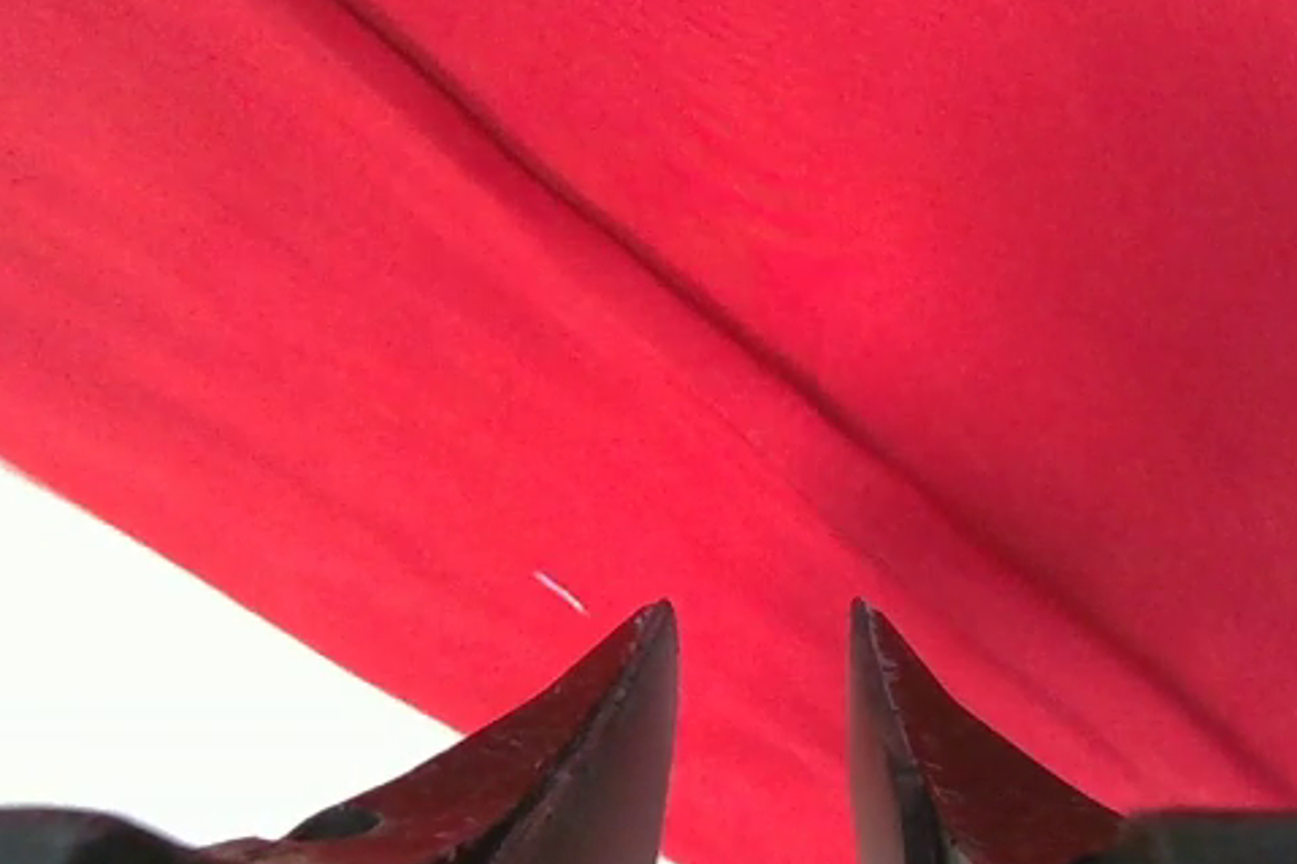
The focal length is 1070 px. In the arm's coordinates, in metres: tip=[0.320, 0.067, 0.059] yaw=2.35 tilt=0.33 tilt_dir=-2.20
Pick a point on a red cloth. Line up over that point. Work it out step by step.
Red cloth: at (1089, 261)
Where the gripper would land: (781, 471)
Error right in the image ≈ 0.048 m
Error up in the image ≈ 0.038 m
Image right, in the arm's axes = (cos(yaw), sin(yaw)) = (cos(2.35), sin(2.35)) = (-0.703, 0.711)
Image up, in the arm's axes = (-sin(yaw), cos(yaw)) = (-0.711, -0.703)
Move = error right × image right + error up × image up = 0.048 × (-0.703, 0.711) + 0.038 × (-0.711, -0.703) = (-0.061, 0.007) m
New position = tip + move = (0.320, 0.067) + (-0.061, 0.007) = (0.259, 0.074) m
Distance to move = √((-0.061)² + 0.007²) = 0.061 m
Lined up before moving (within 0.02 m)? 0.061 ≥ 0.02, so no
